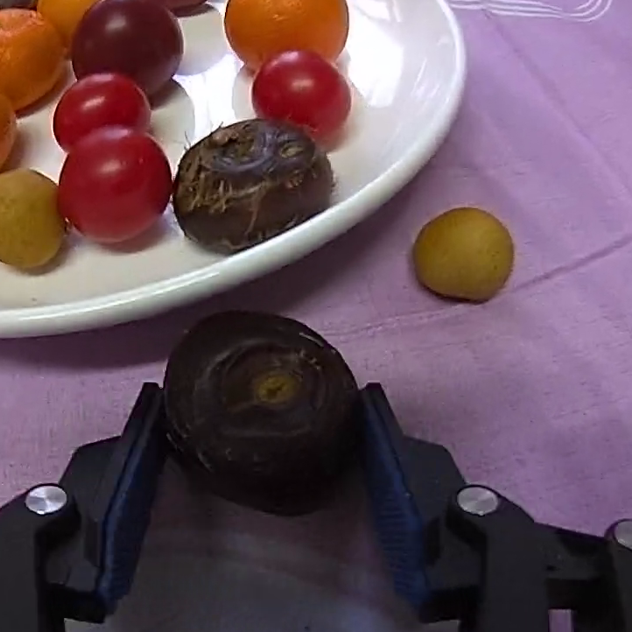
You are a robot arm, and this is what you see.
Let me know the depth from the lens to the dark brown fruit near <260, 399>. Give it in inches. Looks like 4.2 inches.
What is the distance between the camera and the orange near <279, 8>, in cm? I'd say 16.7 centimeters.
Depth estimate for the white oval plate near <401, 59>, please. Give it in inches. Maybe 7.1 inches.
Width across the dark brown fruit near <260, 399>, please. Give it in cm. 4.1 centimeters, roughly.
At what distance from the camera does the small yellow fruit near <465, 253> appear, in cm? Maybe 13.1 centimeters.
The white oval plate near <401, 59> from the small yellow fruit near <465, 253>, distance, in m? I'd say 0.088 meters.
